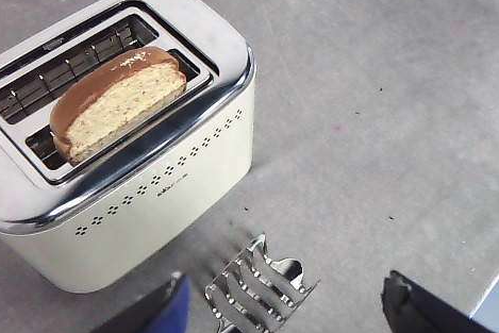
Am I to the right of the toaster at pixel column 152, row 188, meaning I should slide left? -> Yes
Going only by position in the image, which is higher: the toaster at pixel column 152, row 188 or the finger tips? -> The toaster at pixel column 152, row 188
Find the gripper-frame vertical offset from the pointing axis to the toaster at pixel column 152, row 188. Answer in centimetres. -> 6.5 centimetres down
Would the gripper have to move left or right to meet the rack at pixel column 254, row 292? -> Left
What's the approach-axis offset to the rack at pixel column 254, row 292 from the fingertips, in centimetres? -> About 32.1 centimetres
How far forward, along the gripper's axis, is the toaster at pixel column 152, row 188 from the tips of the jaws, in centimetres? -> About 25.6 centimetres
